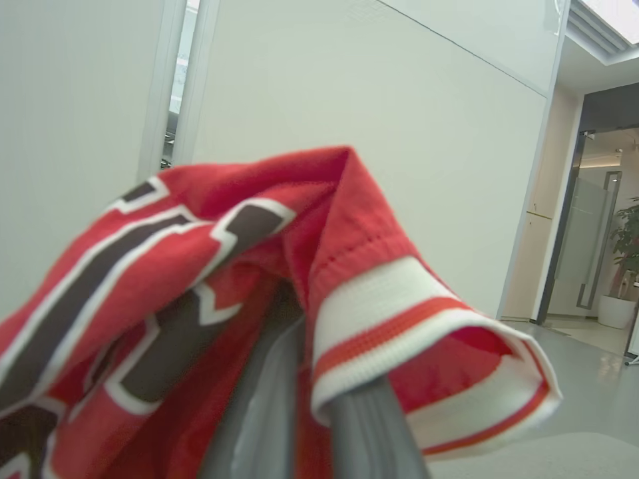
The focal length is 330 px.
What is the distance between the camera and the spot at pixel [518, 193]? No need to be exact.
About 98 centimeters from the camera.
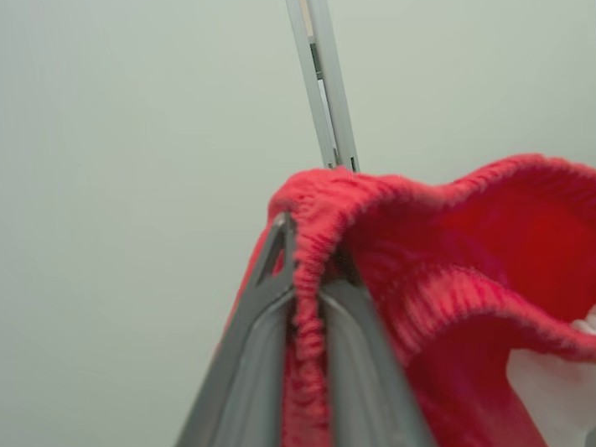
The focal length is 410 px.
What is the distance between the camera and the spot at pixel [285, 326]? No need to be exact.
About 7 centimeters from the camera.
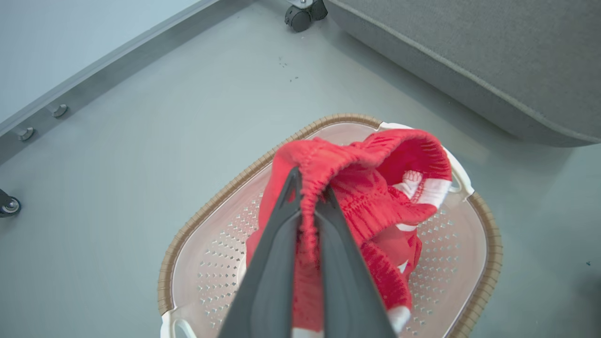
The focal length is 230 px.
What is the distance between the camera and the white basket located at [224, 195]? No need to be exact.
About 23 centimeters from the camera.
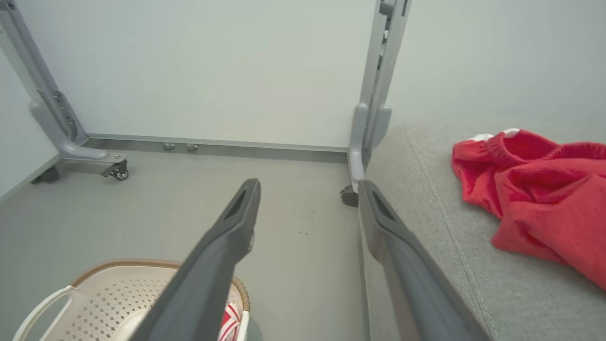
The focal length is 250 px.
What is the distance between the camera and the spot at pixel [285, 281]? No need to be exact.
About 53 centimeters from the camera.
